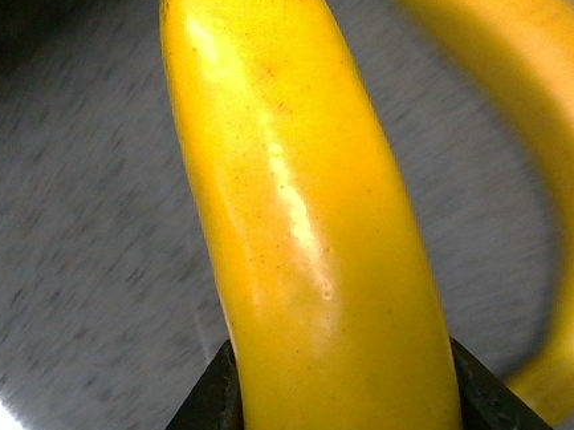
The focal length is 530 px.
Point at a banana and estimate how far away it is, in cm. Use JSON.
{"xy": [325, 286], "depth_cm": 7.5}
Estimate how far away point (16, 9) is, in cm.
19.1
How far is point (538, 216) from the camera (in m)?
0.19
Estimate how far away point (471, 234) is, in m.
0.19
